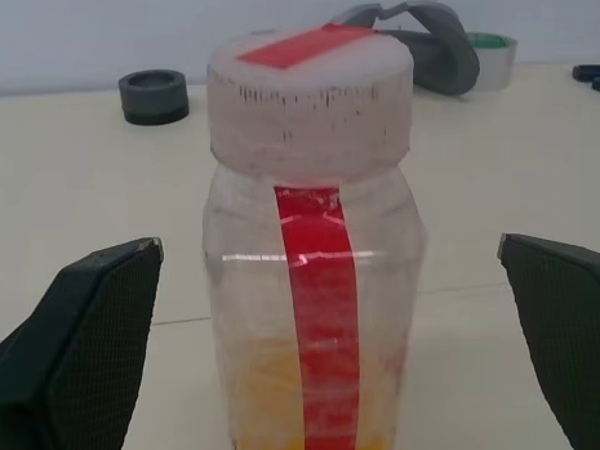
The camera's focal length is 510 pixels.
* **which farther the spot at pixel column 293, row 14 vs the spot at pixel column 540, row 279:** spot at pixel column 293, row 14
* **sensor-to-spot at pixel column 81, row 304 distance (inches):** 2.7
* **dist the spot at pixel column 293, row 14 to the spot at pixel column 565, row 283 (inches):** 17.9
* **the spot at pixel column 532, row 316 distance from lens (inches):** 3.6
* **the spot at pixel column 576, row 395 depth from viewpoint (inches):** 3.0
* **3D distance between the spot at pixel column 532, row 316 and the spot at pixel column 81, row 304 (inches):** 2.9
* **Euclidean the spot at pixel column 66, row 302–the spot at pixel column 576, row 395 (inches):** 3.0
